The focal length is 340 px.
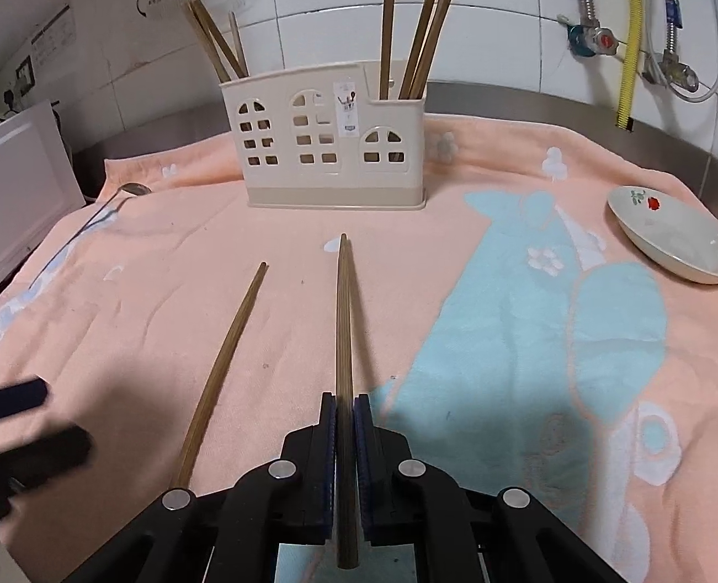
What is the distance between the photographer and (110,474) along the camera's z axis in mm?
125

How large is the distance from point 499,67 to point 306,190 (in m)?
0.289

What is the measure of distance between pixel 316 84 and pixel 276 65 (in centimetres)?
19.3

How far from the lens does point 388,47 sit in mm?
208

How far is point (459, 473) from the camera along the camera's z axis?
12.7 cm

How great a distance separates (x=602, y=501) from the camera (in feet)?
0.329

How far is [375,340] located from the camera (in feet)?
0.631

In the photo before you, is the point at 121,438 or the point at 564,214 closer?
the point at 121,438

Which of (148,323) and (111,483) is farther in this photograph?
(148,323)

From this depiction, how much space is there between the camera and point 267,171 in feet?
1.061

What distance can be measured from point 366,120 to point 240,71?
0.458 ft

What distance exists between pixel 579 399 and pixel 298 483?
0.151m

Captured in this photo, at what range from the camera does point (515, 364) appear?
16.9 centimetres

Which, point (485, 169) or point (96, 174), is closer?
point (485, 169)

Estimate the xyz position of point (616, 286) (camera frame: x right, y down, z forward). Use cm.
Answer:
(20.7, -0.9, 21.5)

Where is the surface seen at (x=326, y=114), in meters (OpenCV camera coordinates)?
(-0.027, -0.157, 0.270)

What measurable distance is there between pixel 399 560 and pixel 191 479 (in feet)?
0.334

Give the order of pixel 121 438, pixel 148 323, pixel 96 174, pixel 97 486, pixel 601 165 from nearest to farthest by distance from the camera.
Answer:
pixel 97 486, pixel 121 438, pixel 148 323, pixel 601 165, pixel 96 174

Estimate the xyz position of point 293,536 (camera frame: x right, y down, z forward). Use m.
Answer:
(-0.014, 0.054, 0.060)

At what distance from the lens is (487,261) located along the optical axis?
9.79 inches

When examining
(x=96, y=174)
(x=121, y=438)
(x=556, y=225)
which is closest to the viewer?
(x=121, y=438)

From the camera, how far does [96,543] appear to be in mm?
93

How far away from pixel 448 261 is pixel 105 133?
25.62 inches
